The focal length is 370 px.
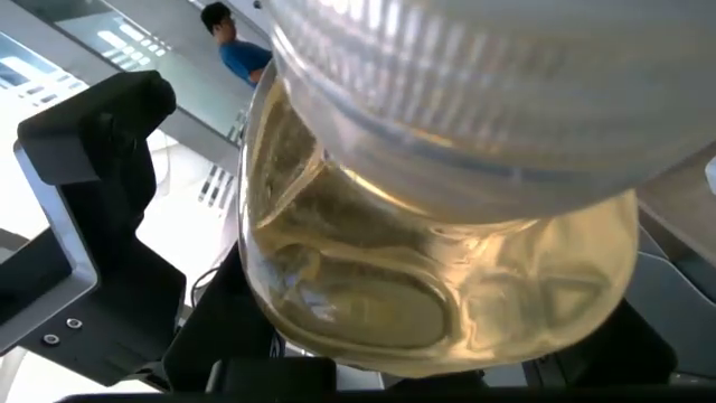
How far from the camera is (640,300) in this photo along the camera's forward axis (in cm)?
105.7

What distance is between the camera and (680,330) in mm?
949

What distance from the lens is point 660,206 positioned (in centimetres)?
47.5

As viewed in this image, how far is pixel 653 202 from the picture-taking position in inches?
19.11

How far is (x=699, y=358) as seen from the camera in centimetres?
89.4

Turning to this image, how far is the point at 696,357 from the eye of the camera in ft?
2.954

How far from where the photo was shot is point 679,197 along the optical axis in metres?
0.464
